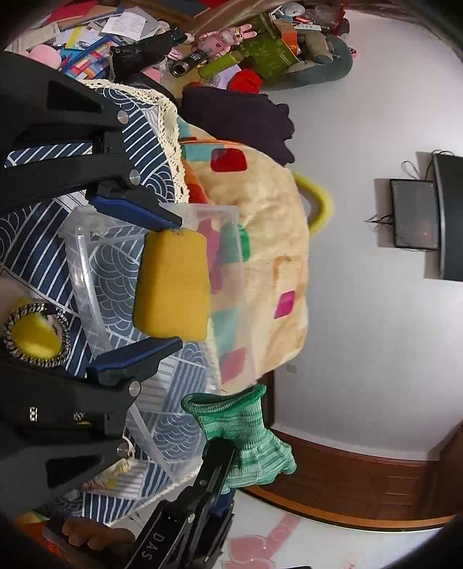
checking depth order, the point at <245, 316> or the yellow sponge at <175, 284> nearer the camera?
yellow sponge at <175, 284>
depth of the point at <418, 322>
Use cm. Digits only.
100.1
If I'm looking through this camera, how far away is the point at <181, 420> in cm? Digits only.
24.3
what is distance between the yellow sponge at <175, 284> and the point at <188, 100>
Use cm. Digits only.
58.9
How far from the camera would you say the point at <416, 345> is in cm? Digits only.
102.5
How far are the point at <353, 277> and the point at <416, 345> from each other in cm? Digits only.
67.8
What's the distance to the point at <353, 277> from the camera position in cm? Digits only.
123.4
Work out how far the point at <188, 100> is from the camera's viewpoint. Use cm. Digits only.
41.9
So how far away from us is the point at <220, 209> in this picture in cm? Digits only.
19.5
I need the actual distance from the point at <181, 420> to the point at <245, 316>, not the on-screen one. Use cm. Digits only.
16.5
